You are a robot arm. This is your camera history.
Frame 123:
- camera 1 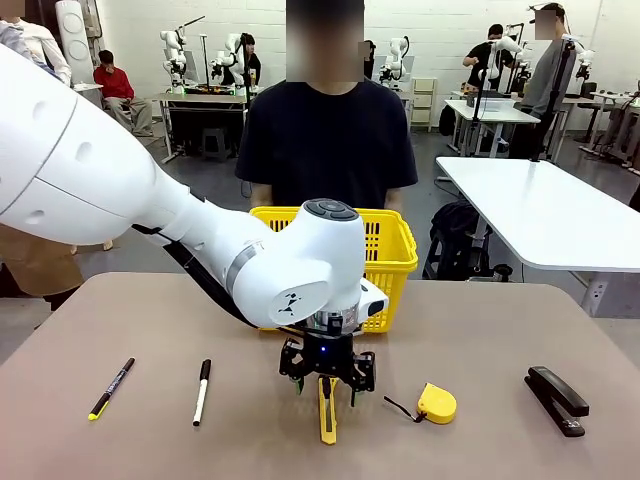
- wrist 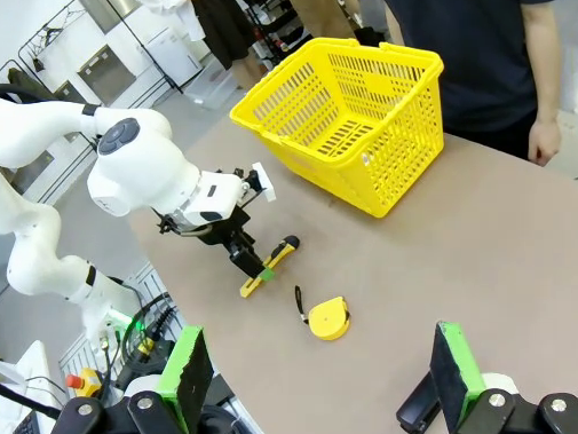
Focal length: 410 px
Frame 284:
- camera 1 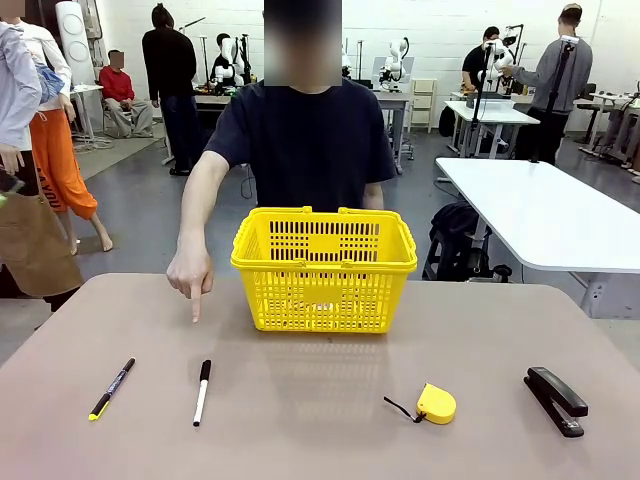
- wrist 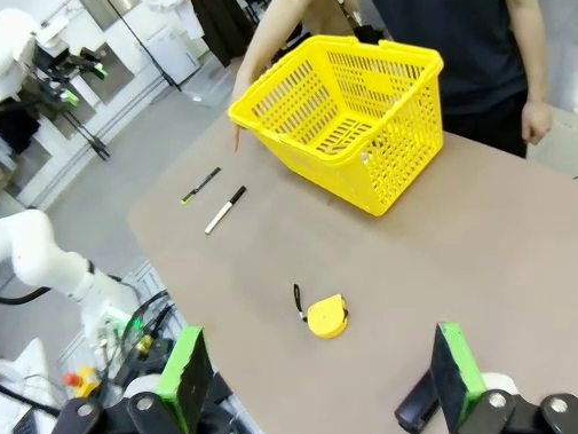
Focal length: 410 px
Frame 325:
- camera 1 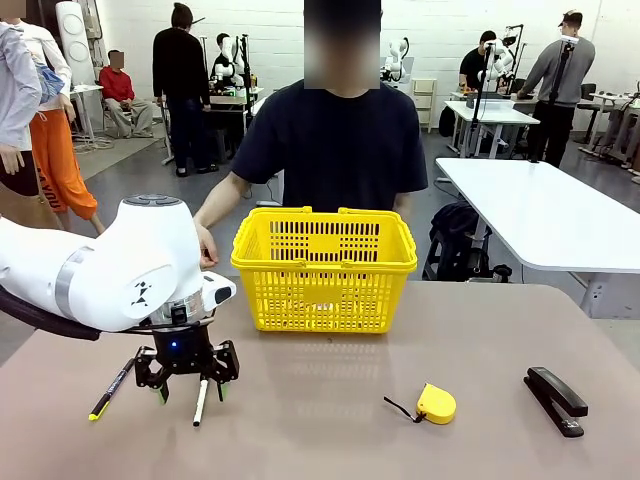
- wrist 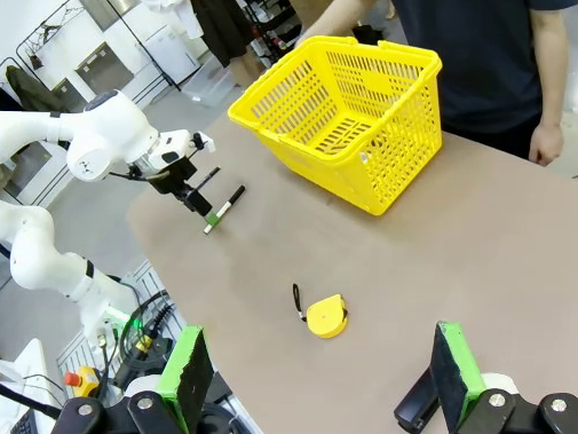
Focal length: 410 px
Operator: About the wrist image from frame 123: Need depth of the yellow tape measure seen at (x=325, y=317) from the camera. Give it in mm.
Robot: 606
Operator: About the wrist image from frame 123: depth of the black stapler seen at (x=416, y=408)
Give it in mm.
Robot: 450
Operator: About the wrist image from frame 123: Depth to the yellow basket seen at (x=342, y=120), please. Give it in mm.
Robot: 897
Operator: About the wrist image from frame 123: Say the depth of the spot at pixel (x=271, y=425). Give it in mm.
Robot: 562
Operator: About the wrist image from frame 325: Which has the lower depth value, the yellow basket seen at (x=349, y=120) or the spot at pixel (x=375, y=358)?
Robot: spot at pixel (x=375, y=358)
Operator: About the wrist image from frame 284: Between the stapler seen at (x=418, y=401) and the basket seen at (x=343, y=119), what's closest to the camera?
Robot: stapler
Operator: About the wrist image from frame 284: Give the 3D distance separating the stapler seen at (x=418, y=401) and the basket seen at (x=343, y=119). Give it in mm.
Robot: 626
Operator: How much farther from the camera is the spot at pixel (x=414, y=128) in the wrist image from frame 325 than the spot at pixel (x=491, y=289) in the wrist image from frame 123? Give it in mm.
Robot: 104
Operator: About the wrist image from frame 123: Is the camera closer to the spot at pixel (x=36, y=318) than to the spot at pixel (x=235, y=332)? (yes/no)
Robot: No.
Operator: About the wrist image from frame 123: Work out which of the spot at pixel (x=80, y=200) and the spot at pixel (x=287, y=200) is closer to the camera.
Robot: spot at pixel (x=287, y=200)
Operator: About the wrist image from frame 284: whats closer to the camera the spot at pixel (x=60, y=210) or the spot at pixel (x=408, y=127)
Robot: spot at pixel (x=408, y=127)
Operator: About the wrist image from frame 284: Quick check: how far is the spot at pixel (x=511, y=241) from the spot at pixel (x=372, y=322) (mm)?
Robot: 238
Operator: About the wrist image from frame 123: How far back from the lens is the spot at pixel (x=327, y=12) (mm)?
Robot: 2044
